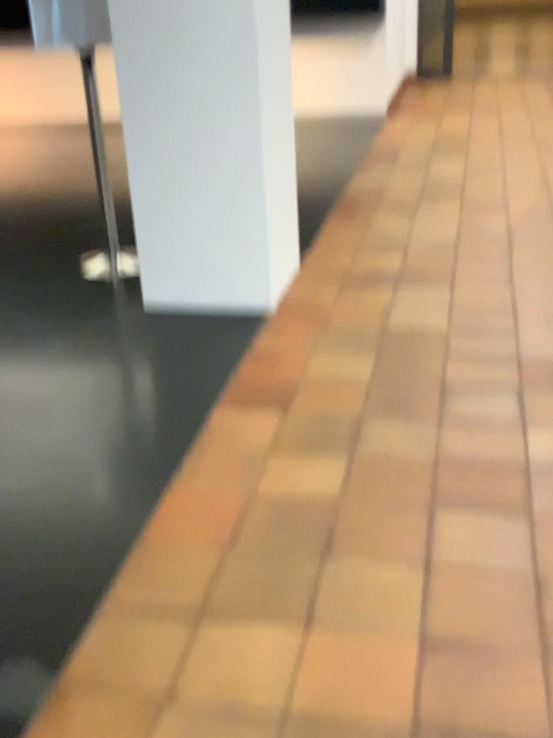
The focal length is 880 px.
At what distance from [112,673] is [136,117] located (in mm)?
2284

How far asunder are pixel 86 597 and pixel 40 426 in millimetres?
1035

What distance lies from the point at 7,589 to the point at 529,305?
2576mm

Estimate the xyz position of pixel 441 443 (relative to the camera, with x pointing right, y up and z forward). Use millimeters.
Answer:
(520, -234, 2799)

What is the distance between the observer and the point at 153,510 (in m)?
2.56

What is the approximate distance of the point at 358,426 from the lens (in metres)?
2.95

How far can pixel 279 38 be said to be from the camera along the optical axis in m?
3.74

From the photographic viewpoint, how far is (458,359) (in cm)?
339

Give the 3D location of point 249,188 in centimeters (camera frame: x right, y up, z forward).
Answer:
(-11, 72, 350)

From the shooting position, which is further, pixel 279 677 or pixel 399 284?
pixel 399 284

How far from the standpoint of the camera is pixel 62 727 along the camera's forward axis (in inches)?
71.6

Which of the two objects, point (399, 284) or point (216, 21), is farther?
point (399, 284)

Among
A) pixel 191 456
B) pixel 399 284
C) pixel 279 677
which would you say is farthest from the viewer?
pixel 399 284

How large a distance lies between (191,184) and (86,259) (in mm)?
1386

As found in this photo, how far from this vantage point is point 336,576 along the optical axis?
2212 mm

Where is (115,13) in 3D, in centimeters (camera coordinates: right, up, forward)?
(-61, 135, 330)

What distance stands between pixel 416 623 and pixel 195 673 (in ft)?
1.67

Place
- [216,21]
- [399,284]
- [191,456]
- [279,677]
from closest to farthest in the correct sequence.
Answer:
[279,677]
[191,456]
[216,21]
[399,284]

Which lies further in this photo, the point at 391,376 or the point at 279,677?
the point at 391,376

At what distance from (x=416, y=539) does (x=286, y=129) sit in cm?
233

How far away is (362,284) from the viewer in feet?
13.9

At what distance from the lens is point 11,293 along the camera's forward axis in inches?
178

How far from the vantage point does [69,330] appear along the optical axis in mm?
3968
